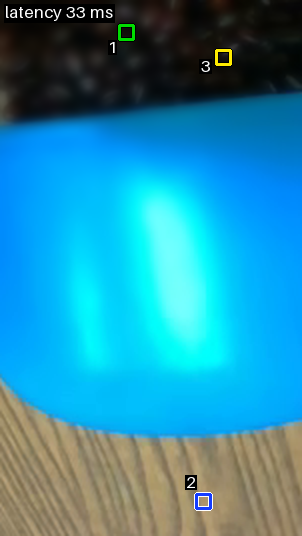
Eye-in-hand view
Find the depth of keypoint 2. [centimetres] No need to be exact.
31 centimetres
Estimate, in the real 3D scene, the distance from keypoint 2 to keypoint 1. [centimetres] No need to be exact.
22 centimetres
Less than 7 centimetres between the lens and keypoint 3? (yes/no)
no
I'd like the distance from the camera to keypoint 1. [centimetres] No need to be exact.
15 centimetres
